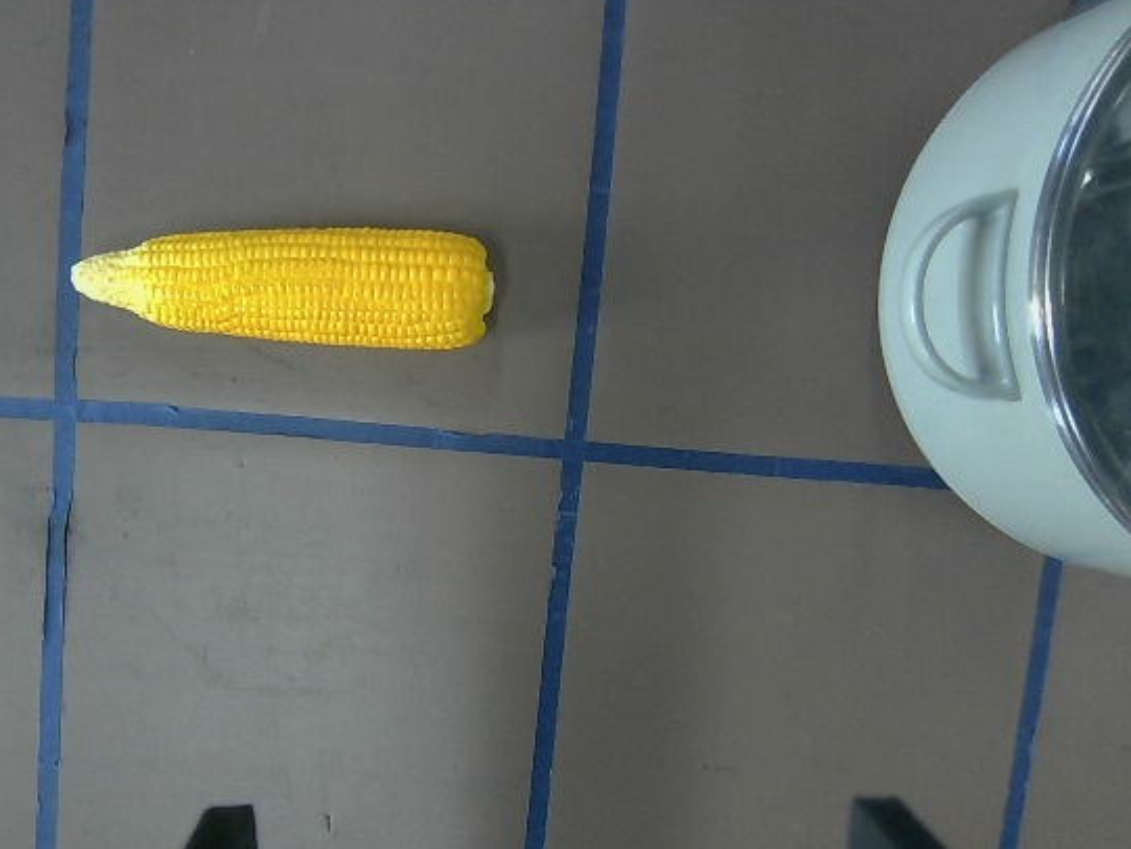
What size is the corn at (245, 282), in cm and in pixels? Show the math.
Physical size ≈ 18.2 cm
Edges: (71, 276), (491, 292)
Size in pixels = √((491 - 71)² + (292 - 276)²) = 420 px
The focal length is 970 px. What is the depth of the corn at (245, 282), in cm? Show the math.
Depth = focal length × physical size / size in pixels = 970 × 18.2 / 420 = 42.0 cm
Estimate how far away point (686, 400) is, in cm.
45.5
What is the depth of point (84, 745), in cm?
46.6
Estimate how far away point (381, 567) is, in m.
0.460
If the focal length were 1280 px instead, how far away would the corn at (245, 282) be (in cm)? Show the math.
Depth = focal length × physical size / size in pixels = 1280 × 18.2 / 420 = 55.5 cm
